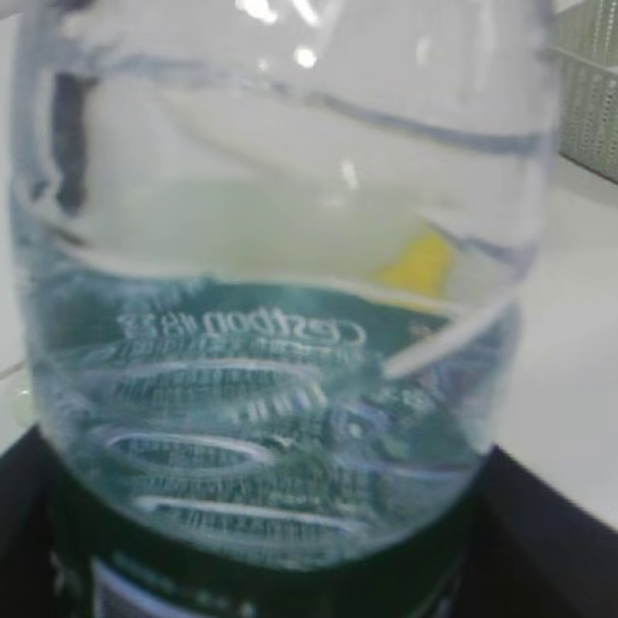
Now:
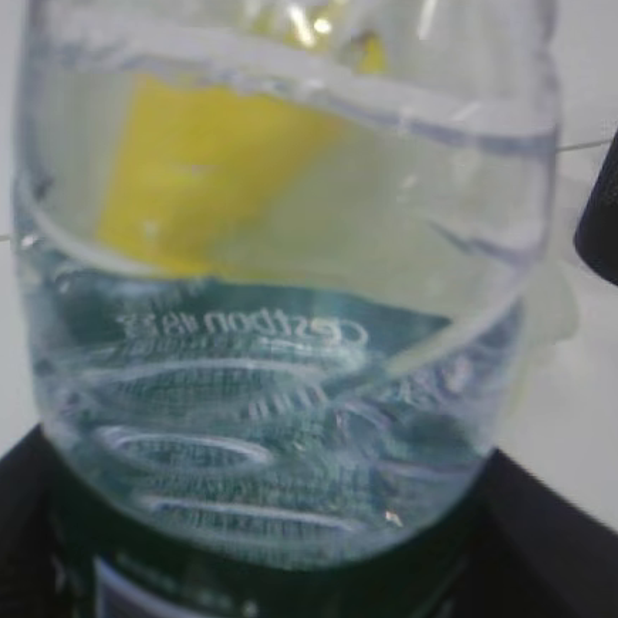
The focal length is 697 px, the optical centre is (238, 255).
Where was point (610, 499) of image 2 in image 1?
hidden
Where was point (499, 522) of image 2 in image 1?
on the gripper
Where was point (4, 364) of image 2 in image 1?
out of view
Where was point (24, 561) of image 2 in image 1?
on the gripper
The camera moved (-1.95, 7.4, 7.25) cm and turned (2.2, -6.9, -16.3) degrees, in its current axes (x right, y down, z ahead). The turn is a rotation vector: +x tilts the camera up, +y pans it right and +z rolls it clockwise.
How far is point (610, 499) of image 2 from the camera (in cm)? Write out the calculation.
Match in image 1: hidden, so can't triangulate
Depth by eye: about 27.7 cm
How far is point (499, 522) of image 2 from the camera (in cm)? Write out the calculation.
Match in image 1: it moves with the camera, so can't triangulate
Depth by eye: about 7.8 cm
